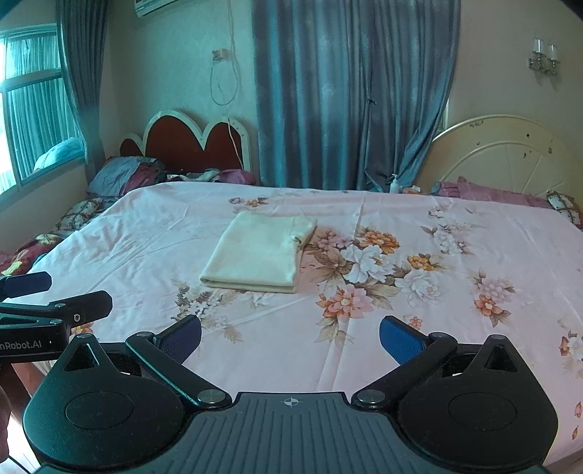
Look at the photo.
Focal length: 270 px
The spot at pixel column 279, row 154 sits 1906 millimeters from the camera.
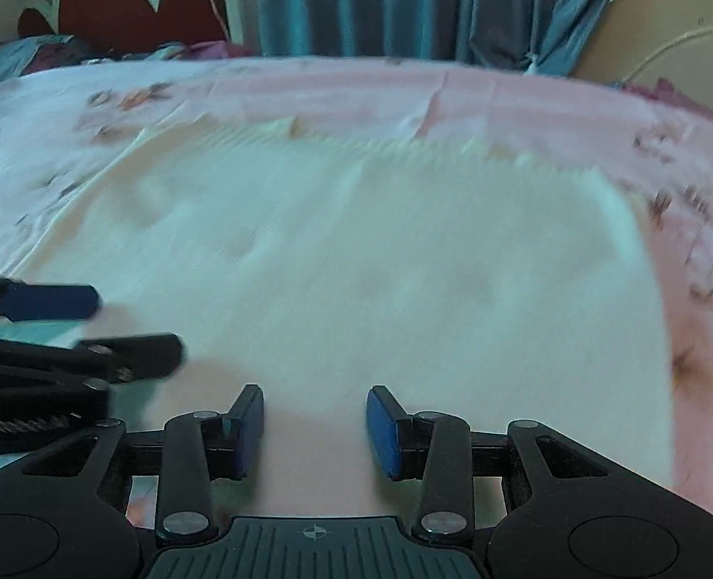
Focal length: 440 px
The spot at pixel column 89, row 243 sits 252 millimeters from the camera.
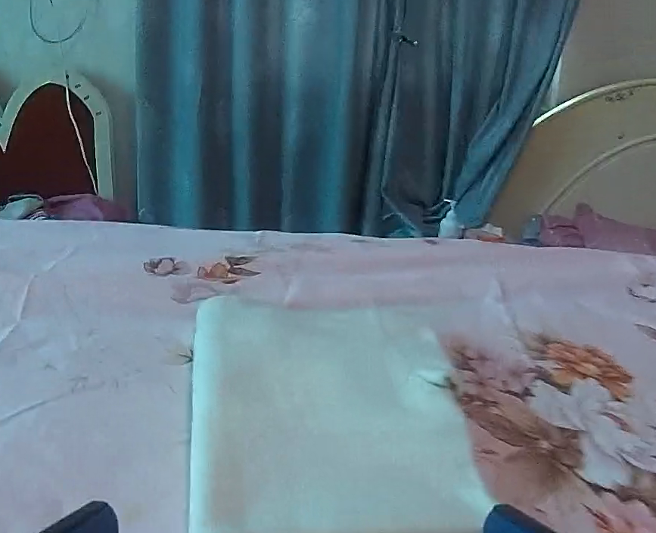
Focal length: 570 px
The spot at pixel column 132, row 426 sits 380 millimeters from the camera.
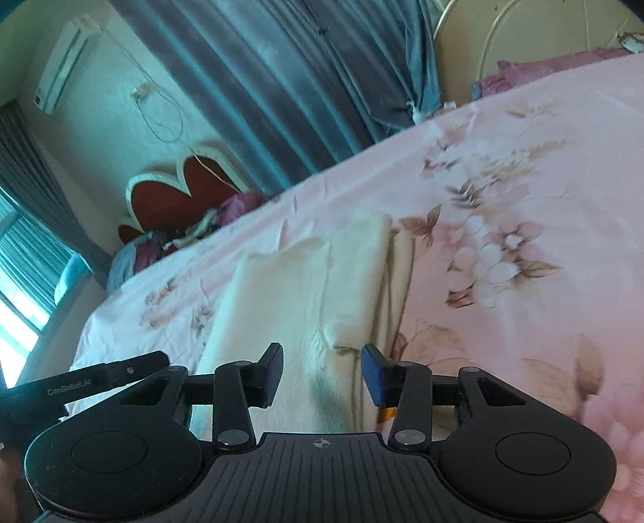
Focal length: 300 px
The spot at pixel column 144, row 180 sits 1819 millimeters from the camera.
